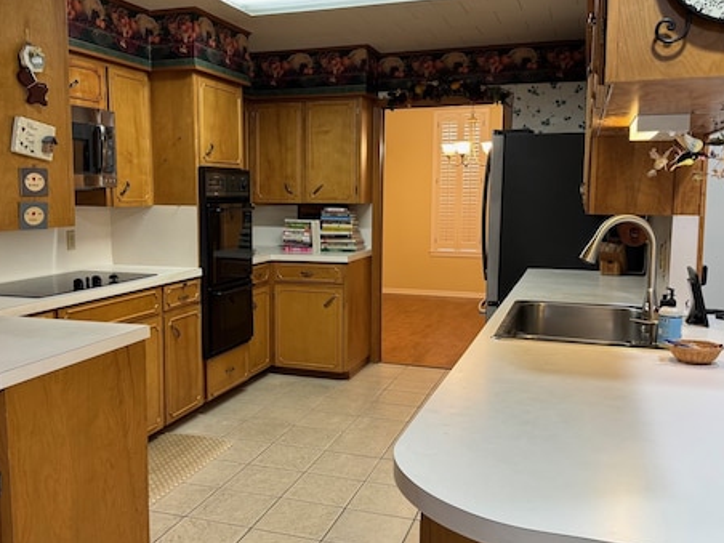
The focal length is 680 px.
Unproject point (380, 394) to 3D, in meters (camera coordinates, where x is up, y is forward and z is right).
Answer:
(-0.84, 4.63, 0.12)

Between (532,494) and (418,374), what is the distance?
4.20 m

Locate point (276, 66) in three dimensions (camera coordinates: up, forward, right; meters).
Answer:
(1.55, 5.05, -0.65)

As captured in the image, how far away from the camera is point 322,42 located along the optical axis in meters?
4.75

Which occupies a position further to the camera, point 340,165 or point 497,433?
point 340,165

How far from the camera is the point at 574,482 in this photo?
1066mm

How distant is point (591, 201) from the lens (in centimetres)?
281

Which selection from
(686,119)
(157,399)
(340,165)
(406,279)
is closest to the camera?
(686,119)

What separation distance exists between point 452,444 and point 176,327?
2864 mm

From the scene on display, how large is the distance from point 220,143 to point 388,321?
3.51m

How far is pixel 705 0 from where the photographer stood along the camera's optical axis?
100 cm

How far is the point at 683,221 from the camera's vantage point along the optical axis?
268 cm

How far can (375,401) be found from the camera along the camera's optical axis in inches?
177

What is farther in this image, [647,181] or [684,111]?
[647,181]

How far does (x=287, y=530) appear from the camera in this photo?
2.73m

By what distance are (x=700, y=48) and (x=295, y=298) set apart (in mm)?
4063

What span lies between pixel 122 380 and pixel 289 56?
349 centimetres

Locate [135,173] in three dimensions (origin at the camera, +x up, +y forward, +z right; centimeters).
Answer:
(58, 390, -134)

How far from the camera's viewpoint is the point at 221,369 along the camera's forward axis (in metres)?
4.32

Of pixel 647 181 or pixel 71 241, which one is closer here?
pixel 647 181

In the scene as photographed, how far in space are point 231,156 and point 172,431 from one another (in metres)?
1.79

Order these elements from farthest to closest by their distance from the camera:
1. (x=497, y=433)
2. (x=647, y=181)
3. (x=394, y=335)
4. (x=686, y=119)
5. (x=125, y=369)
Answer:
1. (x=394, y=335)
2. (x=647, y=181)
3. (x=125, y=369)
4. (x=686, y=119)
5. (x=497, y=433)

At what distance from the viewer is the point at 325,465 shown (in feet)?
11.2
